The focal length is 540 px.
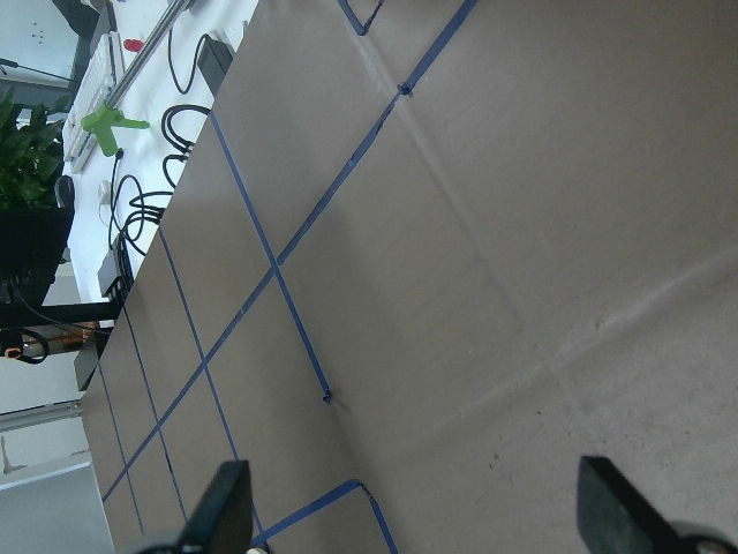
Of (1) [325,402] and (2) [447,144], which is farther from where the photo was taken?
(1) [325,402]

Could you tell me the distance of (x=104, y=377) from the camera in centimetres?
112.5

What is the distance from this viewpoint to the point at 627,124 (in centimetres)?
30.7

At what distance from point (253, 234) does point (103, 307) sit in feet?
2.321

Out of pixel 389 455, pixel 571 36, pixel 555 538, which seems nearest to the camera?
pixel 571 36

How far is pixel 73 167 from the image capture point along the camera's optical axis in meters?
1.424

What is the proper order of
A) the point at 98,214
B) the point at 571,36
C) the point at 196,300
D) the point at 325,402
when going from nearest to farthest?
the point at 571,36, the point at 325,402, the point at 196,300, the point at 98,214

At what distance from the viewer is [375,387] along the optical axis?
48.7cm

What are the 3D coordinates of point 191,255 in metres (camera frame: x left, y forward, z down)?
(0.252, 0.755, -0.030)

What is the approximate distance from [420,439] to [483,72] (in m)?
0.291

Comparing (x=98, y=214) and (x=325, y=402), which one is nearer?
(x=325, y=402)

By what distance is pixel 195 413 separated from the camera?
31.05 inches

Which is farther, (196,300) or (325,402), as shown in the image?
(196,300)

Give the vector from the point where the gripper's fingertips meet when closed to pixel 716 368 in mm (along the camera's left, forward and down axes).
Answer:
(-171, 123, -9)

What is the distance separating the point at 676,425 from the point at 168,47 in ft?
3.139

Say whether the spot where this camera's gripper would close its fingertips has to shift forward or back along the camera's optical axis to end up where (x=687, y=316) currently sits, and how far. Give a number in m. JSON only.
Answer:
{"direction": "forward", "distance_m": 0.131}

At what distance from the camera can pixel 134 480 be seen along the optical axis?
3.377 ft

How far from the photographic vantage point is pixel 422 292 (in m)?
0.434

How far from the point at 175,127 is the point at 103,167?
49.2cm

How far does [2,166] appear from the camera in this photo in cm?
259.6

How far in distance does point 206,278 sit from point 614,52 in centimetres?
56.8

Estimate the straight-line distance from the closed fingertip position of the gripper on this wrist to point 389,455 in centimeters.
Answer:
33.5

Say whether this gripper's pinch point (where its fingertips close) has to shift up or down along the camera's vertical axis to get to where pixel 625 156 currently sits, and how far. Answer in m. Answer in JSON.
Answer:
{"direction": "up", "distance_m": 0.127}

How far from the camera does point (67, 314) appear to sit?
1.125 meters

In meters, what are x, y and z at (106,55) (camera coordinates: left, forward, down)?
(0.549, 1.109, -0.459)

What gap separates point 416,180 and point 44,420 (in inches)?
47.36

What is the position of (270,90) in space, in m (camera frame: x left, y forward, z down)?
(0.108, 0.575, -0.200)
